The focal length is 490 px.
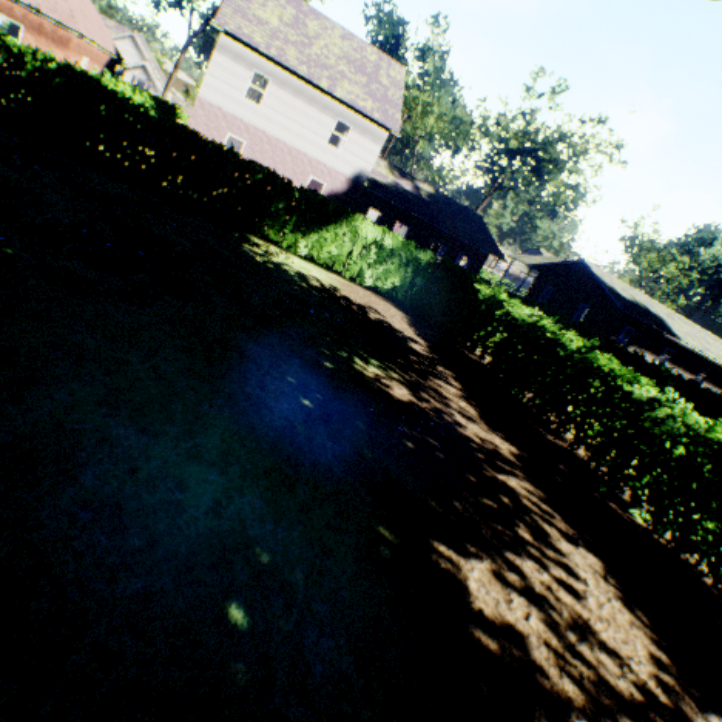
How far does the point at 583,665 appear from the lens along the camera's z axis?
4817 millimetres

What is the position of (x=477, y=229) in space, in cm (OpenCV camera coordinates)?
(808, -929, 3405)

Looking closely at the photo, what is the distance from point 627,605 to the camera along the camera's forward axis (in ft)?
20.6

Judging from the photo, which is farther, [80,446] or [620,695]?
[620,695]

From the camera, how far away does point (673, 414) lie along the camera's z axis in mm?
8785

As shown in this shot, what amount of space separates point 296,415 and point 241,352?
5.28 feet

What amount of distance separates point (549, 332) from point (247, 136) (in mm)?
21300

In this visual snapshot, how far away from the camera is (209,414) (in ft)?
18.1

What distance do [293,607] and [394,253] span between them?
14.8 metres

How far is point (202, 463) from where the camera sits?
15.5 feet

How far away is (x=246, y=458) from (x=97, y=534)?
1.77 meters

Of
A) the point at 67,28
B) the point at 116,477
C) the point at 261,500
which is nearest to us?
the point at 116,477

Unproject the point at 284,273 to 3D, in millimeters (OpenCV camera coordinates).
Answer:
(-2173, -2500, 13814)

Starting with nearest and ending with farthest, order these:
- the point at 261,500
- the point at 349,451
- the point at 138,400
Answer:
the point at 261,500 → the point at 138,400 → the point at 349,451

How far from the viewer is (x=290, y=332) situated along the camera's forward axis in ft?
31.0

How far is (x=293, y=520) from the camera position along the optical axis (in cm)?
463

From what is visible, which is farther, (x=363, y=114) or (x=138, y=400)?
(x=363, y=114)

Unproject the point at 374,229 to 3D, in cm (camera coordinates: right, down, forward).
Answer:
(43, -463, 1693)

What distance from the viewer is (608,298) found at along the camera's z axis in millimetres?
38351

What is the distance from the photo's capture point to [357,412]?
755 cm

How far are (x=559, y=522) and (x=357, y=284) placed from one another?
12151 mm

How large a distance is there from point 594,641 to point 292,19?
32197mm
